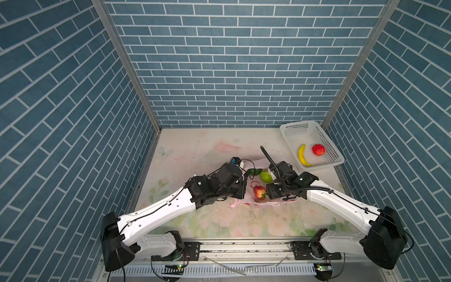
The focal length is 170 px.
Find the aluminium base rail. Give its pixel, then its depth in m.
(248, 250), 0.765 m
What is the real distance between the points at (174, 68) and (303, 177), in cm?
84.4
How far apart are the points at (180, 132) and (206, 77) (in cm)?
45.4
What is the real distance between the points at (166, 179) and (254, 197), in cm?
50.2
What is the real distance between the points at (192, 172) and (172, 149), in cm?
22.6
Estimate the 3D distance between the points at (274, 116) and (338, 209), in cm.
81.0
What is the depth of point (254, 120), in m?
1.235
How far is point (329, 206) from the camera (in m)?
0.517
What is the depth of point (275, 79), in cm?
99.0
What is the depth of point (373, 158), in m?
0.830
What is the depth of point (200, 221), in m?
0.838
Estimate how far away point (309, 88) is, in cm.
103.9
